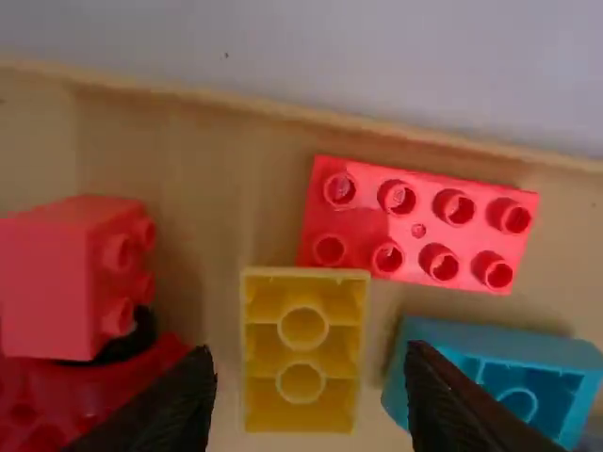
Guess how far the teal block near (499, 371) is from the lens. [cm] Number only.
10
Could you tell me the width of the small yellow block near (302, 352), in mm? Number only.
31
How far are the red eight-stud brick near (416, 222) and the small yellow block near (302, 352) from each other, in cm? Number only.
5
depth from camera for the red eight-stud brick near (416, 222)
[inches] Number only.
4
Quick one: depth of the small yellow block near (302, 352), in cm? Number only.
10
